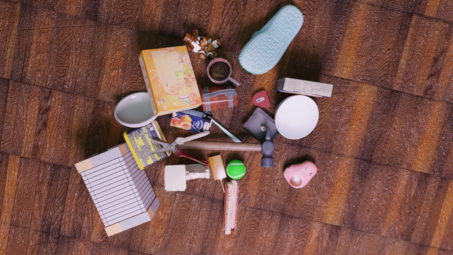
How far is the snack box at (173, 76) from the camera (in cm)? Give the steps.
Endpoints: (161, 48), (178, 111)
True size ≈ 20.5 cm
Size in the image = √((178 − 161)² + (111 − 48)²) = 65 px
Focal length ≈ 320 px
Depth = focal length × true size / size in the image = 320 × 20.5 / 65 = 100.9 cm
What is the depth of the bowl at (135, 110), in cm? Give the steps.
Endpoints: (115, 118), (151, 104)
True size ≈ 12.5 cm
Size in the image = √((151 − 115)² + (118 − 104)²) = 39 px
Depth = focal length × true size / size in the image = 320 × 12.5 / 39 = 102.6 cm
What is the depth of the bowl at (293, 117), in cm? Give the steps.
Endpoints: (296, 94), (296, 139)
True size ≈ 14.5 cm
Size in the image = 139 − 94 = 45 px
Depth = focal length × true size / size in the image = 320 × 14.5 / 45 = 103.1 cm
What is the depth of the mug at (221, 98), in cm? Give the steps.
Endpoints: (201, 98), (237, 98)
True size ≈ 11.5 cm
Size in the image = 237 − 201 = 36 px
Depth = focal length × true size / size in the image = 320 × 11.5 / 36 = 102.2 cm
